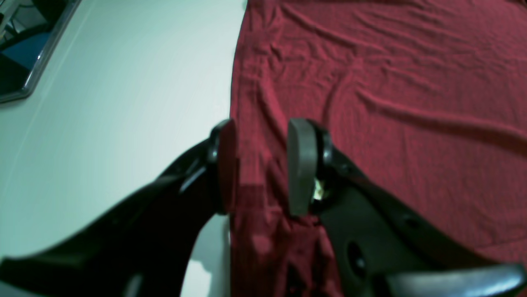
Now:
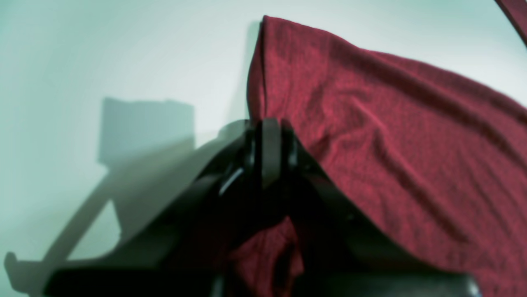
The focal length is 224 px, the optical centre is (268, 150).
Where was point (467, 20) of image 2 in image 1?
out of view
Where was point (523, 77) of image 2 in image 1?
out of view
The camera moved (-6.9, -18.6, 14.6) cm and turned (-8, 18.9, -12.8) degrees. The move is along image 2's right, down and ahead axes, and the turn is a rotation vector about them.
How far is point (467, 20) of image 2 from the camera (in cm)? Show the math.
In image 1: out of view, so can't triangulate
Depth by eye ≈ 20.6 cm
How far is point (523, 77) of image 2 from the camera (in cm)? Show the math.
In image 1: out of view, so can't triangulate
Depth by eye ≈ 19.9 cm
